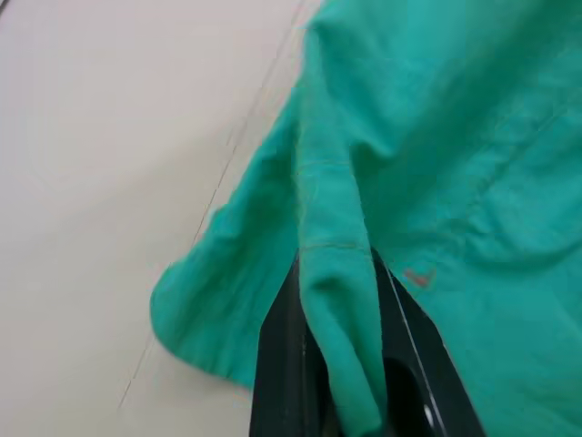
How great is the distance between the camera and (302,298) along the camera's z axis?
0.063 meters

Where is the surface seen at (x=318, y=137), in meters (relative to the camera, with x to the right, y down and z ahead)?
(0.006, -0.017, 0.078)

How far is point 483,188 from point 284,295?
7.7 cm

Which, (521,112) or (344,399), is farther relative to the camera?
(521,112)

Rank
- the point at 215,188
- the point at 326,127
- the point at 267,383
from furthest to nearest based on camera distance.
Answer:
the point at 215,188
the point at 326,127
the point at 267,383

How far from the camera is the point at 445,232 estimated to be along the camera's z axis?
0.110 m

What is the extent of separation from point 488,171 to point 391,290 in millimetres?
65

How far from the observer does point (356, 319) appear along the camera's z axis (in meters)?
0.062

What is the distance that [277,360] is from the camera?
2.32 inches

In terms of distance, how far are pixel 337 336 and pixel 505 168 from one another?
0.083 metres

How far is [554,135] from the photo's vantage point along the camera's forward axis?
107 millimetres

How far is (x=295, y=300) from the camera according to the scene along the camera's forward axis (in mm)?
65

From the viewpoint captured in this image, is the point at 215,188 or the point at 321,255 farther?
the point at 215,188

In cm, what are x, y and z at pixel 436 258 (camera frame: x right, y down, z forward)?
(4.5, 1.3, 11.1)

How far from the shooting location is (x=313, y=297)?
0.205 feet

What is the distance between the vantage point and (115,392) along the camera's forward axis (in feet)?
0.615

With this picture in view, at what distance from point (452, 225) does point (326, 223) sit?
0.196 ft

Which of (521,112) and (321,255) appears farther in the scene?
(521,112)

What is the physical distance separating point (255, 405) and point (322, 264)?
0.083ft

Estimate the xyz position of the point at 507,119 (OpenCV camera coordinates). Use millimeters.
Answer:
(67, -30, 108)

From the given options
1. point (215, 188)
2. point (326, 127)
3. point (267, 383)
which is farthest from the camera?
point (215, 188)

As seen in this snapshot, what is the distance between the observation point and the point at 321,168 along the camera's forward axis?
0.243 ft

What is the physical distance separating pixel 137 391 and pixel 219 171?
0.417 feet
